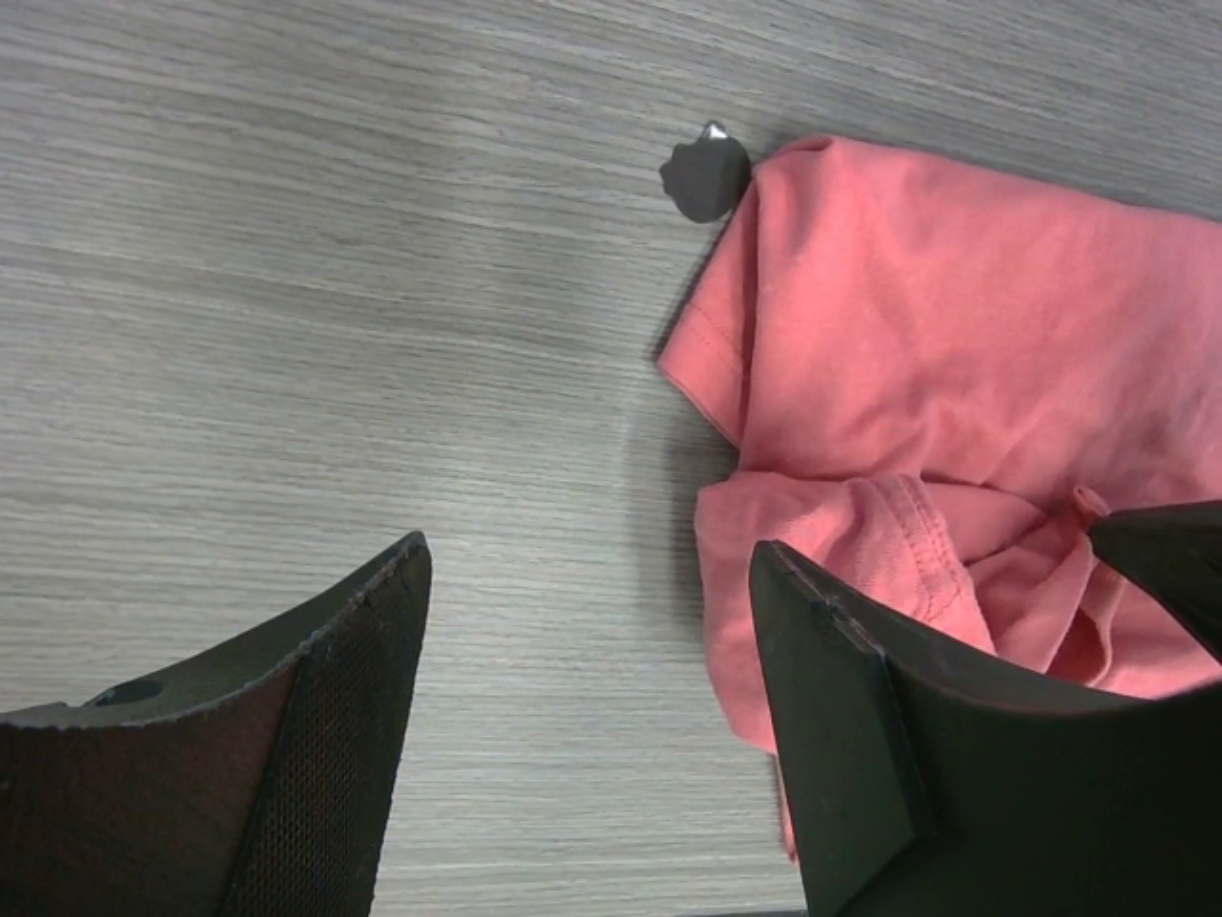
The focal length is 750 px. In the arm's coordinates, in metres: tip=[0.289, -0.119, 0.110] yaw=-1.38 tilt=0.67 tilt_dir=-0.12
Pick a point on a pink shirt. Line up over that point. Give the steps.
Pink shirt: pixel (951, 362)
Where the gripper would land: (527, 448)
Gap right in the picture ~ 0.138 m
Gap up in the picture ~ 0.026 m
Picture right, in the arm's axes = (cos(yaw), sin(yaw)) = (cos(-1.38), sin(-1.38)) = (0.190, -0.982)
Picture up, in the arm's axes = (-sin(yaw), cos(yaw)) = (0.982, 0.190)
Move = gap right * picture right + gap up * picture up = 0.138 * (0.190, -0.982) + 0.026 * (0.982, 0.190) = (0.052, -0.131) m
Target = tip + move = (0.289, -0.119) + (0.052, -0.131) = (0.341, -0.250) m
Distance to move = sqrt(0.052**2 + (-0.131)**2) = 0.141 m
Lined up before the move (within 0.02 m)? 0.141 >= 0.02, so no
